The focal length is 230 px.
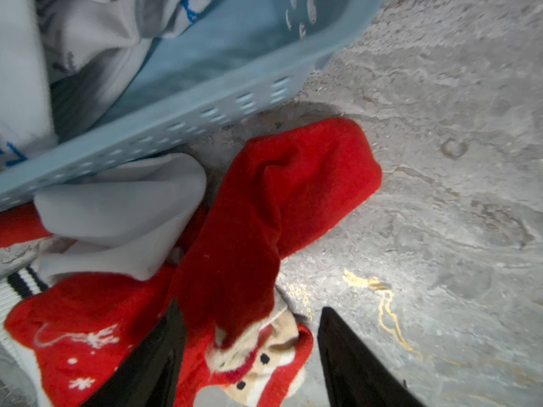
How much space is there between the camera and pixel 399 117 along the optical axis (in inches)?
5.48

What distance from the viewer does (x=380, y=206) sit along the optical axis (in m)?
0.15

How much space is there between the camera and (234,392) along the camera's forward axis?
161 mm

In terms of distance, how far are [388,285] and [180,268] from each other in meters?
0.13

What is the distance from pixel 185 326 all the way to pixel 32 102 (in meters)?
0.12

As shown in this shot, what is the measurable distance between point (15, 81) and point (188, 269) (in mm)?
107

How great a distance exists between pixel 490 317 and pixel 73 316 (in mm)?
238

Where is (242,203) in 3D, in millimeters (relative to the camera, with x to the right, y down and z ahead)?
(-15, 0, 115)

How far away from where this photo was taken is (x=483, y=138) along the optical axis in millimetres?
141

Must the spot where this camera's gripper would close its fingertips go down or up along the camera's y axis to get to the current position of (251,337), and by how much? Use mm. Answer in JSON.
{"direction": "down", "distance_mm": 18}

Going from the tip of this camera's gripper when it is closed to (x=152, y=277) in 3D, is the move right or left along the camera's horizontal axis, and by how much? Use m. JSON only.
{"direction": "left", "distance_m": 0.054}

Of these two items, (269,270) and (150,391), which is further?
(269,270)

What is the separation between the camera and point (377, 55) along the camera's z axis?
13.4cm

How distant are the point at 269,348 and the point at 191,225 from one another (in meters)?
0.09

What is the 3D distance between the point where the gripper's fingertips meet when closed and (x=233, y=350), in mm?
31

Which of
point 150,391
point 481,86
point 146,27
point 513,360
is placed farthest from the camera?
point 513,360

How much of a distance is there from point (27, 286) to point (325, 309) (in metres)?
0.21

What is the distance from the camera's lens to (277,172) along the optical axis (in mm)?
120

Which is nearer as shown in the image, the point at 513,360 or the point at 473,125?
the point at 473,125

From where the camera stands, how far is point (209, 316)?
0.352 feet

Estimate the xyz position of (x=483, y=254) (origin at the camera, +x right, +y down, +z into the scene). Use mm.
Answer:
(128, 29, 151)

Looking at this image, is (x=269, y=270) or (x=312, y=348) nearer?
(x=269, y=270)

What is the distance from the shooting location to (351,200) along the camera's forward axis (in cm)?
13.0

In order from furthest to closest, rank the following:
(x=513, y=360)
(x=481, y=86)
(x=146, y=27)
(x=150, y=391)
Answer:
(x=513, y=360) → (x=481, y=86) → (x=146, y=27) → (x=150, y=391)

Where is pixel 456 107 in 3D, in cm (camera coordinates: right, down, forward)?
(10.6, -5.2, 13.9)

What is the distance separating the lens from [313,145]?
0.12 m

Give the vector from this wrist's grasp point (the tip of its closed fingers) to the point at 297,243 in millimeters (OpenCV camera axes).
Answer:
(22, -26, 31)
